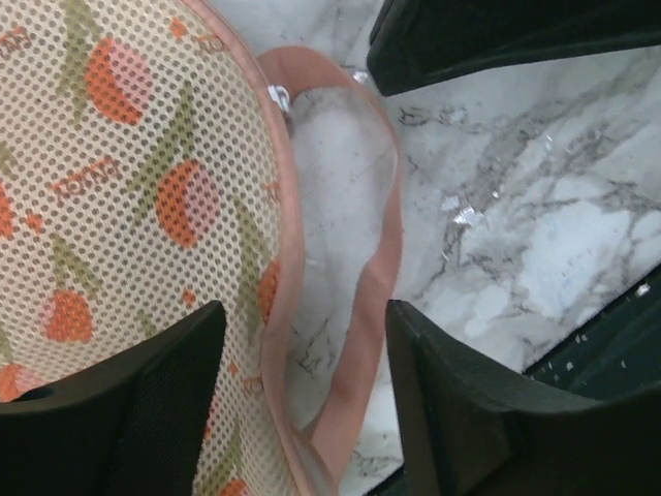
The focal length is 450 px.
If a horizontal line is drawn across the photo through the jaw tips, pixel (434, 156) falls above it.
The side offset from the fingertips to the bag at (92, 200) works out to 2.8 inches left.
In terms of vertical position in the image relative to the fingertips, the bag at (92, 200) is further up.
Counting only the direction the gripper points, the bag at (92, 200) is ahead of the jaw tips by 1.1 inches.
